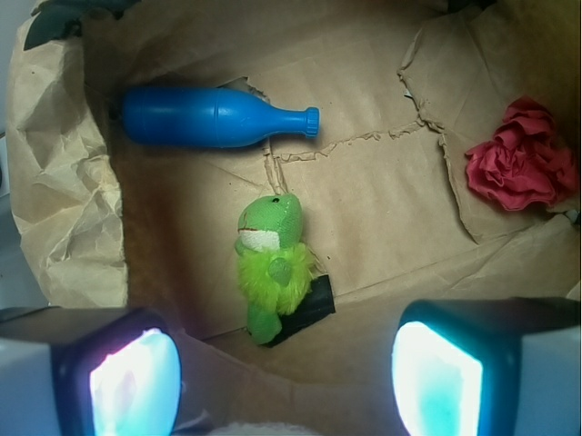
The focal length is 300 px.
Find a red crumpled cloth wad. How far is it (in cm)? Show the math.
Pixel: (524, 156)
Opposite edges: (471, 190), (560, 139)
Span in the image = sqrt((560 - 471)^2 + (190 - 139)^2) = 103 px
True span: about 5.3 cm
Depth = focal length * true span / span in the image = 300 * 5.3 / 103 = 15.4 cm
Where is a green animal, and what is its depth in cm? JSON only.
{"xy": [271, 258], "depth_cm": 15.3}
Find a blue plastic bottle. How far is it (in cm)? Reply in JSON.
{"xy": [212, 118], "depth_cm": 16.7}
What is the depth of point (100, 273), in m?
0.080
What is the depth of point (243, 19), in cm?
17.7
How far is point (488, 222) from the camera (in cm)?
17.9
